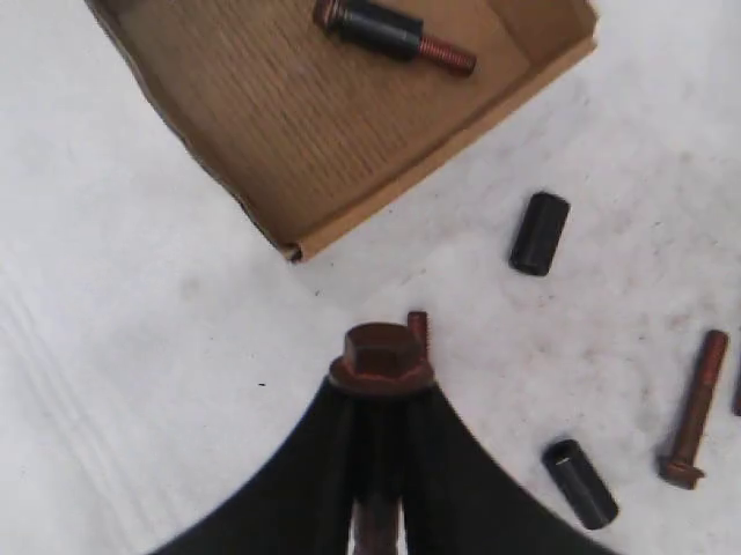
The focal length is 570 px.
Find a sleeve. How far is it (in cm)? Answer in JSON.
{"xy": [541, 234], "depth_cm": 25.0}
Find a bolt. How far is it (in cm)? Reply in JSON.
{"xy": [382, 354], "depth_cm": 10.1}
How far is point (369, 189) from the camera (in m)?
0.252
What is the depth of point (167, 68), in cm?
24.2
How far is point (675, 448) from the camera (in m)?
0.260
